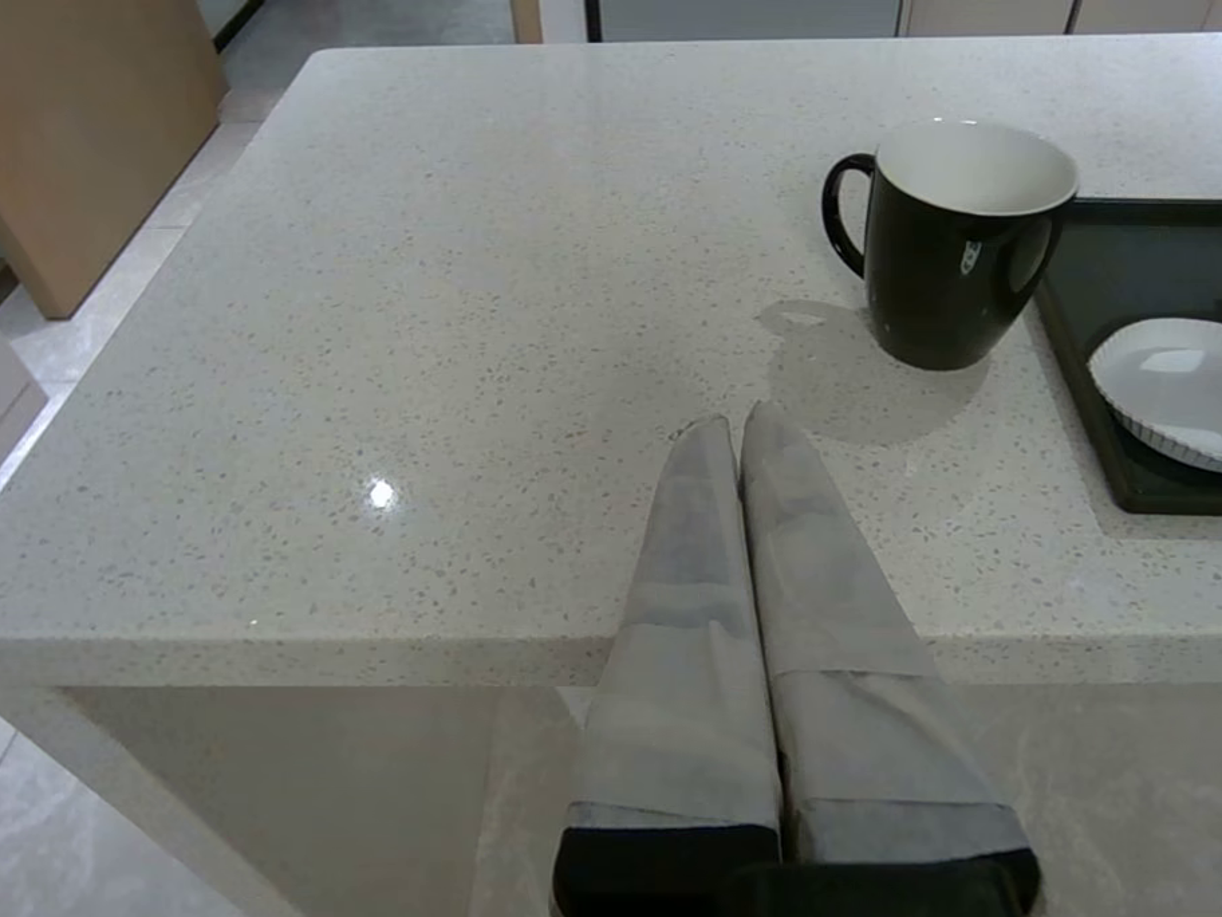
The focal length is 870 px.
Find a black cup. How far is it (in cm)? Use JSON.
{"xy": [973, 182], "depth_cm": 42.7}
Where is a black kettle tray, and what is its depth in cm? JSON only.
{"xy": [1152, 256], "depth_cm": 50.1}
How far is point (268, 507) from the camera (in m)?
0.401
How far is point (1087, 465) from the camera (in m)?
0.399
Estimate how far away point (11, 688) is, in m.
0.375
